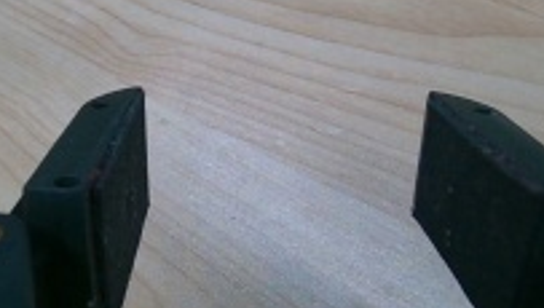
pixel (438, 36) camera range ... 0.174 meters
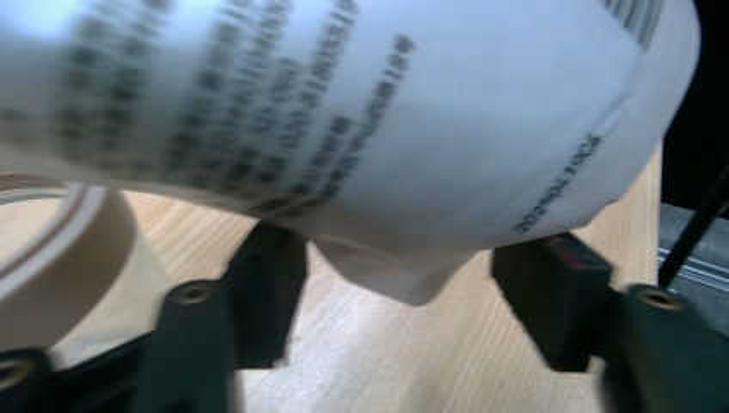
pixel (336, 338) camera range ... 0.157 meters
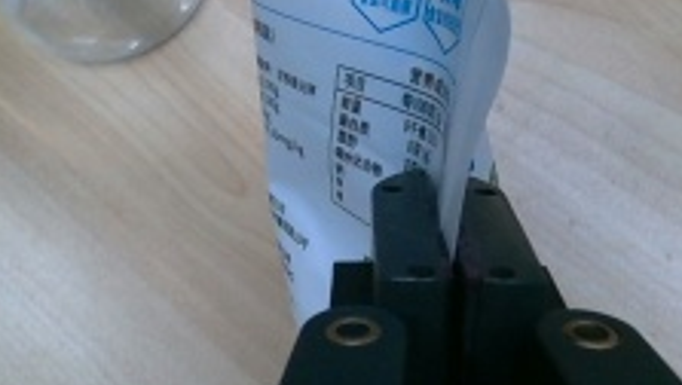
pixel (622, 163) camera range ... 0.220 meters
